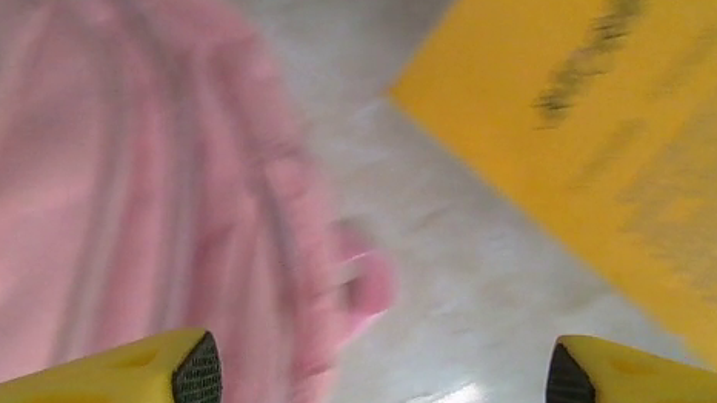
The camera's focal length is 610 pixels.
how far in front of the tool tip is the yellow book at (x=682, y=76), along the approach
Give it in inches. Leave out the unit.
4.6
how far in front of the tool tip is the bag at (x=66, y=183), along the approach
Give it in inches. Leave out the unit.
3.2
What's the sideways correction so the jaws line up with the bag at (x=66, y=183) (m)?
left: 0.092
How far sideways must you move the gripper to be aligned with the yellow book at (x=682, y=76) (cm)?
right: 9.7
